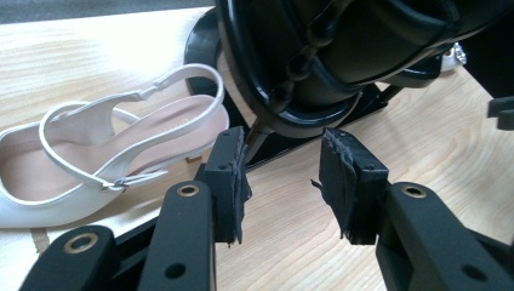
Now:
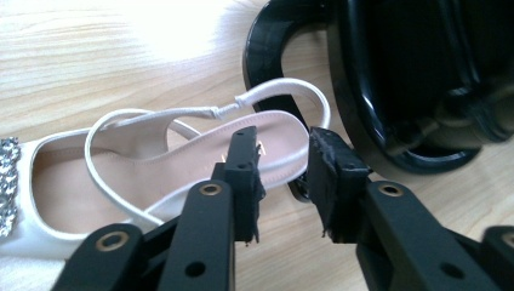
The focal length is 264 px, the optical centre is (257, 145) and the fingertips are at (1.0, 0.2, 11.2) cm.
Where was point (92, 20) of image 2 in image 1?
[47, 39]
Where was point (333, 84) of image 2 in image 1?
[229, 65]
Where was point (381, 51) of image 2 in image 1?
[258, 36]
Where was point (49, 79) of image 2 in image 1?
[9, 90]
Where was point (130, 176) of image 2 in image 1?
[84, 157]
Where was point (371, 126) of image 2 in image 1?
[257, 91]
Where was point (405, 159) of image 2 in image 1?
[291, 116]
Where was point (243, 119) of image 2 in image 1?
[173, 103]
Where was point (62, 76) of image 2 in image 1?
[21, 87]
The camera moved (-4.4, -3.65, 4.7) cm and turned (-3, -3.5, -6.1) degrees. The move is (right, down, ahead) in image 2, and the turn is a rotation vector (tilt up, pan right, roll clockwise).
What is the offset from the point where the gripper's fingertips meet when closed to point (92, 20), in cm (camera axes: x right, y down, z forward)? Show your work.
In image 1: (47, 39)
Lens distortion: small
With the camera's turn undone = (47, 39) rotated by (3, 3.5, 6.1) degrees = (80, 7)
Disparity in y = 7 - 20 = -13 px
Pixels from centre = 7 - 145 = -138 px
Depth = (focal length * move down - pixels from centre * move ahead) / disparity = (264 * (-3.65) - (-138) * 4.7) / (-13) = (-963.6 - (-648.6)) / (-13) = -315 / (-13) = 24.2 cm
Right of the camera ~ -15.3 cm
Down from the camera ~ -11.7 cm
Offset = (right, down, depth) - fingertips = (-15.3, -11.7, 24.2) - (1.0, 0.2, 11.2) = (-16.3, -11.9, 13.0) cm
If I closed now, would that point be between the fingertips? no
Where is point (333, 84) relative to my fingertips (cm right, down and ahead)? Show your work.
In image 1: (229, 65)
Lens distortion: small
With the camera's turn undone = (229, 65) rotated by (3, 3.5, 6.1) degrees = (254, 48)
Disparity in x = 254 - 333 = -79 px
Pixels from centre = 254 - 257 = -3 px
Depth = (focal length * move right - pixels from centre * move ahead) / disparity = (264 * (-4.4) - (-3) * 4.7) / (-79) = (-1161.6 - (-14.1)) / (-79) = -1147.5 / (-79) = 14.5 cm
Right of the camera = (x - centre x) * depth / focal length = (333 - 257) * 14.5 / 264 = 4.2 cm
Down from the camera = (y - centre y) * depth / focal length = (84 - 145) * 14.5 / 264 = -3.4 cm
Offset = (right, down, depth) - fingertips = (4.2, -3.4, 14.5) - (1.0, 0.2, 11.2) = (3.2, -3.6, 3.3) cm
If I closed now, would that point be between the fingertips? no
